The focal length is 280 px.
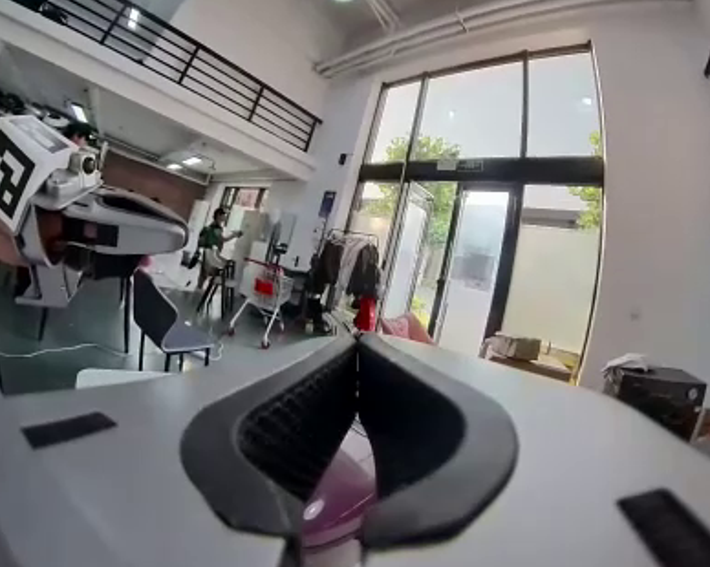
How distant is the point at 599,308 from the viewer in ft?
6.844

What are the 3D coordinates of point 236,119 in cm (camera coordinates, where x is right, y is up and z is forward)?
(-189.3, 244.6, 360.2)

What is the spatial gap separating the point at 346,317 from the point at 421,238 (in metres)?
1.527

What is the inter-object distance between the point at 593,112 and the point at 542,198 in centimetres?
123.8

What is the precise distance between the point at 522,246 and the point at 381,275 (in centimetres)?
185.5

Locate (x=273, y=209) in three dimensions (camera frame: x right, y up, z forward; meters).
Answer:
(-1.695, 1.471, 5.450)

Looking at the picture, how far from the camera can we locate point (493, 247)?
300.1 centimetres

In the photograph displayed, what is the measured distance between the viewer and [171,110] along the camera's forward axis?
9.755ft

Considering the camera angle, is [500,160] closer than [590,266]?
No

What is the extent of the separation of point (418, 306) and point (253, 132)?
3676 millimetres

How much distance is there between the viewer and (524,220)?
109.31 inches

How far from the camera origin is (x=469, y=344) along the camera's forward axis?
315.2 centimetres

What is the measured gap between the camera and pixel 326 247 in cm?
409.3

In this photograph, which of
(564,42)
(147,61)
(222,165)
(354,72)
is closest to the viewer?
(564,42)

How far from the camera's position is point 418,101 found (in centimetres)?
373.0

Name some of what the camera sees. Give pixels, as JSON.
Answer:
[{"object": "cooker", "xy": [333, 494]}]

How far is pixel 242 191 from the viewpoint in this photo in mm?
6279

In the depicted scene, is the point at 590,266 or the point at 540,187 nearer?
the point at 590,266
